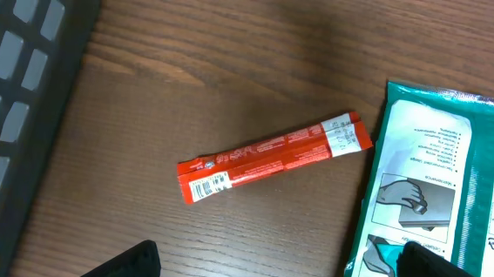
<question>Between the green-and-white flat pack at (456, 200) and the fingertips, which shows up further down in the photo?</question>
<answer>In the photo, the fingertips appear further down.</answer>
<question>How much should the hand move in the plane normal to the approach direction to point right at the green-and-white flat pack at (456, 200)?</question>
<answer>The sideways and vertical offset from the gripper's axis to the green-and-white flat pack at (456, 200) is 128 millimetres right and 42 millimetres down.</answer>
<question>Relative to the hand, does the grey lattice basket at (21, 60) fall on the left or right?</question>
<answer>Relative to the end effector, the grey lattice basket at (21, 60) falls on the left.</answer>
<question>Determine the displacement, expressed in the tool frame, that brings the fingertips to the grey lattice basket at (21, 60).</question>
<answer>In the gripper's frame, the offset from the fingertips to the grey lattice basket at (21, 60) is 157 millimetres left, 50 millimetres up and 111 millimetres forward.</answer>
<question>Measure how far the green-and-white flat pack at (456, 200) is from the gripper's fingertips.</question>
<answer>The straight-line distance between the gripper tips and the green-and-white flat pack at (456, 200) is 164 millimetres.</answer>
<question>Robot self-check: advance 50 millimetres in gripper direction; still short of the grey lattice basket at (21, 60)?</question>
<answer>yes</answer>
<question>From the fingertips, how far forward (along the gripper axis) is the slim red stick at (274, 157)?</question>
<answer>The approach depth from the fingertips to the slim red stick at (274, 157) is about 135 millimetres.</answer>
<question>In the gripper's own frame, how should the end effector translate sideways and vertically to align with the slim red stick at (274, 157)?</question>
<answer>Aligning the claw with the slim red stick at (274, 157) in the end effector's frame takes 1 millimetre left and 28 millimetres down.</answer>
